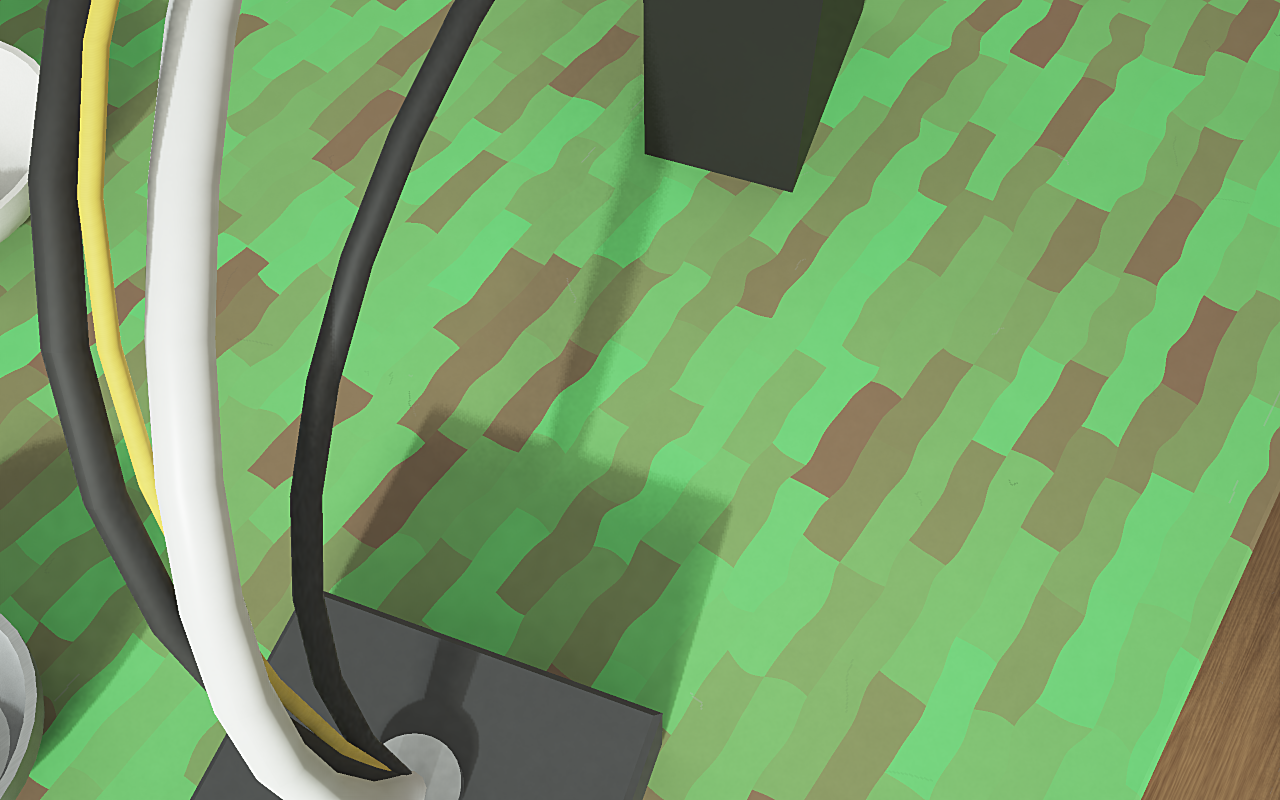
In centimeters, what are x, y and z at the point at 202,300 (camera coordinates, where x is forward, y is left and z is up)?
(17.4, 6.9, 1.6)

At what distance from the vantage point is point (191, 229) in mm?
171

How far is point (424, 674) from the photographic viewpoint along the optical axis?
30.5 centimetres

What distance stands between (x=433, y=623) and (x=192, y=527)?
0.180m

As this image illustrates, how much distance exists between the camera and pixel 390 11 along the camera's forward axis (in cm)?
50.5

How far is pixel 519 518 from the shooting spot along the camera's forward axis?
0.372m

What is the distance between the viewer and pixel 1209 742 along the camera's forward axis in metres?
1.130

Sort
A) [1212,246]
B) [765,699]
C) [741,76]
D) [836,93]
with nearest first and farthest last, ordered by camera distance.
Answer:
[765,699], [741,76], [1212,246], [836,93]

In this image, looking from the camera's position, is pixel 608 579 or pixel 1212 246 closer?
pixel 608 579

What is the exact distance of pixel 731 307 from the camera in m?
0.416

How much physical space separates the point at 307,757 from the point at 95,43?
5.40 inches

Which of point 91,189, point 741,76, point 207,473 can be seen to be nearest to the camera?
point 91,189

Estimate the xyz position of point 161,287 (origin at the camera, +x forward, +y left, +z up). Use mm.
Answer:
(171, 74, 17)

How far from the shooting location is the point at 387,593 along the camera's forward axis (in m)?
0.358

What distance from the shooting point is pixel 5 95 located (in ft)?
1.495

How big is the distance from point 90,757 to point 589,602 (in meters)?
0.156

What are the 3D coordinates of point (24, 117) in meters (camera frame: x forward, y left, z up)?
(0.454, 0.253, 0.116)

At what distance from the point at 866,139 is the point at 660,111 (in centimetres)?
9.1

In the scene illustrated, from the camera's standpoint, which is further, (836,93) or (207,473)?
(836,93)

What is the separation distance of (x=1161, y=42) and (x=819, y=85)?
17.9cm

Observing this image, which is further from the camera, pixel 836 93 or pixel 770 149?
pixel 836 93

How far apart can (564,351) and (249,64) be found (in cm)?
21.1

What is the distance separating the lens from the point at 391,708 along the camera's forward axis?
30.1 centimetres
